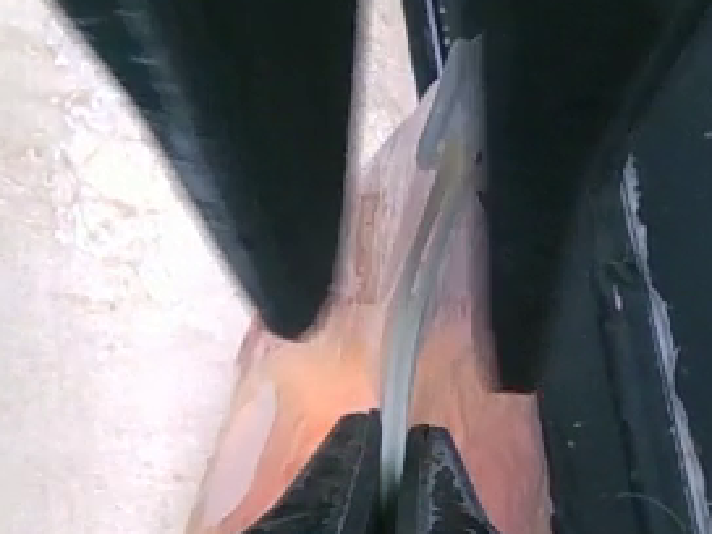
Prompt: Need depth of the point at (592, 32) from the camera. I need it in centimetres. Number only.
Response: 7.8

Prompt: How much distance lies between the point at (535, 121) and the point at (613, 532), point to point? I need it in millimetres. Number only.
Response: 329

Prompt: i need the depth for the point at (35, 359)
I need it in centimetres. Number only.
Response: 40.4

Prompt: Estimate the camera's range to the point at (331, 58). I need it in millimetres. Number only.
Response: 121

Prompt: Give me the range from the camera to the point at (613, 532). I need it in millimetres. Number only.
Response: 391

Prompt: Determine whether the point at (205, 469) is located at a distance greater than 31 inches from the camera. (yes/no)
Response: No

